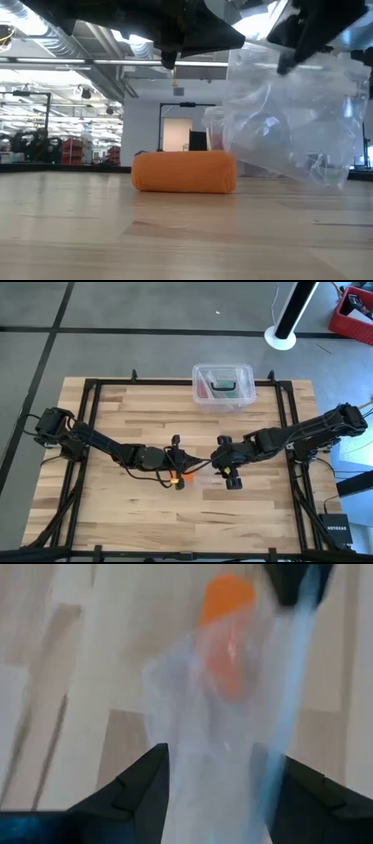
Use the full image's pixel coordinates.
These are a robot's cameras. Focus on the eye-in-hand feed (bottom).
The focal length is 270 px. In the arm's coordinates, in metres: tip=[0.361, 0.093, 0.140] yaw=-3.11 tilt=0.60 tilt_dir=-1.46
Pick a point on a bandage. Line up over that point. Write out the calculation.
Bandage: pixel (227, 606)
Going straight down, the gripper lands at: (205, 769)
Gap right in the image ≈ 0.024 m
Gap up in the image ≈ 0.163 m
Image right, in the arm's axes = (cos(yaw), sin(yaw)) = (cos(-3.11), sin(-3.11)) = (-1.000, -0.032)
Image up, in the arm's axes = (-sin(yaw), cos(yaw)) = (0.032, -1.000)
Move = gap right · image right + gap up · image up = 0.024 · (-1.000, -0.032) + 0.163 · (0.032, -1.000) = (-0.019, -0.164) m
New position = tip + move = (0.361, 0.093) + (-0.019, -0.164) = (0.342, -0.071) m
Distance to move = √((-0.019)² + (-0.164)²) = 0.165 m
Already lined up (within 0.02 m)? 0.165 ≥ 0.02, so no
